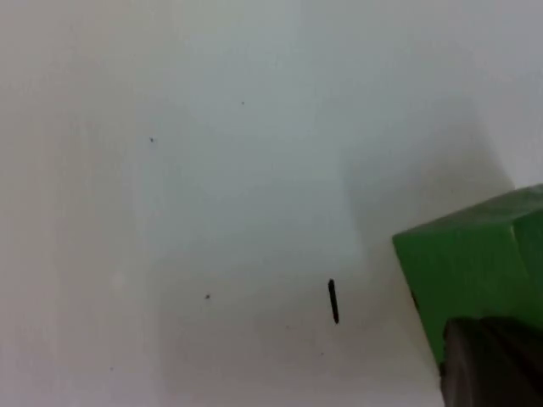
From the camera, how far is the green cube at column 475, row 271 (inches)? Answer in JSON.
=> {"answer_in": 4.7}
How far from the camera would you say the surface at column 69, row 347 is (inches)? Answer in JSON.
=> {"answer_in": 5.2}
How far away from the viewer does the surface at column 182, row 257 sit (inches)? Answer in JSON.
=> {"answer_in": 5.6}
How far is the surface at column 277, row 364 from me, looking through this camera (inches)? Answer in JSON.
=> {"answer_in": 5.7}
When you look at this photo, can you tell me which of the two, the surface at column 240, row 121 or the surface at column 484, row 66, is positioned farther away from the camera that took it? Answer in JSON.
=> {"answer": "surface at column 484, row 66"}
what depth is the surface at column 433, row 185 at
Report lengths in inches. Answer in JSON.
=> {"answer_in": 6.5}
